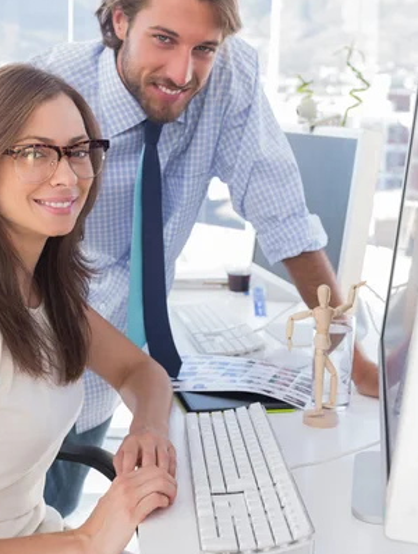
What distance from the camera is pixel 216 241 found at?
15.8ft

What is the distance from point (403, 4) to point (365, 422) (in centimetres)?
331

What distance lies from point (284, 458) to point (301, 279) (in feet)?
2.62

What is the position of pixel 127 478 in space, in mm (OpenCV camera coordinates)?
(-105, 259, 1188)

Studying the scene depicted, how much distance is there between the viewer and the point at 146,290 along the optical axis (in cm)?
193

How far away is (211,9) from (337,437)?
93cm

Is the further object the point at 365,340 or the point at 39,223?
the point at 365,340

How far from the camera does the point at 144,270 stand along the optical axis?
1932 mm

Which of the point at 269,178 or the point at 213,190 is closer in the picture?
the point at 269,178

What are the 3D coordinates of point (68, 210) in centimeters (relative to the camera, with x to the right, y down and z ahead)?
(-21, -10, 142)

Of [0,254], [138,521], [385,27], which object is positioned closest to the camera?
[138,521]

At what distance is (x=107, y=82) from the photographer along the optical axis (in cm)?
203

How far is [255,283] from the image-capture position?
2819 millimetres

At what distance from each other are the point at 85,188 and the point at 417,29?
328 centimetres

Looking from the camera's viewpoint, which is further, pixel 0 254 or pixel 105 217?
pixel 105 217

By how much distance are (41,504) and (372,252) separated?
3.46 metres

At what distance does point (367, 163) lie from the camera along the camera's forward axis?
2006 millimetres

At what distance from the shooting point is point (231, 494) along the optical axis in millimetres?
1181

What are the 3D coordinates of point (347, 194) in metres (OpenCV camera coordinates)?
(0.31, -0.18, 2.06)

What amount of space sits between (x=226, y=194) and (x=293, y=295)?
2.65 m

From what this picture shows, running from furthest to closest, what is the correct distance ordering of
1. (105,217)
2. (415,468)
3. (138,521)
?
(105,217) → (138,521) → (415,468)

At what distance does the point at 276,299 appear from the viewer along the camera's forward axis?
2680 millimetres

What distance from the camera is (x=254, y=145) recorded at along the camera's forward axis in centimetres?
213
